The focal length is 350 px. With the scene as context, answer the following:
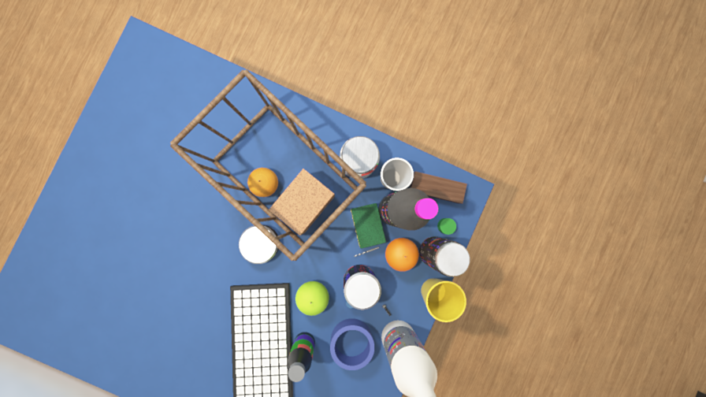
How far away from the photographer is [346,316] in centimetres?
78.8

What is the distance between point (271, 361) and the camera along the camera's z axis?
2.498ft

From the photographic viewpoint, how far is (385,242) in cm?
76.4

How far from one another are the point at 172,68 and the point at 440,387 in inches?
58.69

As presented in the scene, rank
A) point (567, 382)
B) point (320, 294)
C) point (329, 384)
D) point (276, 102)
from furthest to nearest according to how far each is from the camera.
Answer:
point (567, 382)
point (329, 384)
point (320, 294)
point (276, 102)

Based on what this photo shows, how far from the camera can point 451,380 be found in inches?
57.06

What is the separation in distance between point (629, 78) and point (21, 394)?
227.4cm

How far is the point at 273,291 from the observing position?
76.7 cm

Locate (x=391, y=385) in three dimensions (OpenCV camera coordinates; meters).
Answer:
(0.087, 0.426, 0.786)

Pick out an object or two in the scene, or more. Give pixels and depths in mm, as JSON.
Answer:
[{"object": "block", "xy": [439, 187], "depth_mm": 784}, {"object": "bottle", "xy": [300, 356], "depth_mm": 664}, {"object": "can", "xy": [361, 287], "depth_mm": 683}]

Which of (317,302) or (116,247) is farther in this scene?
(116,247)

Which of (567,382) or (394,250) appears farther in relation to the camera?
(567,382)

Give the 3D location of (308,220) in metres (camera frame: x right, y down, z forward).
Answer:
(-0.090, 0.045, 0.694)

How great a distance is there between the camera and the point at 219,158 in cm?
78.3

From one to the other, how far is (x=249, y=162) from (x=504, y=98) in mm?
1198

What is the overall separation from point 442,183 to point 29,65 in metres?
1.75

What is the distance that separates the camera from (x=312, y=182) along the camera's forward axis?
69.7cm

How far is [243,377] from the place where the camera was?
0.76m
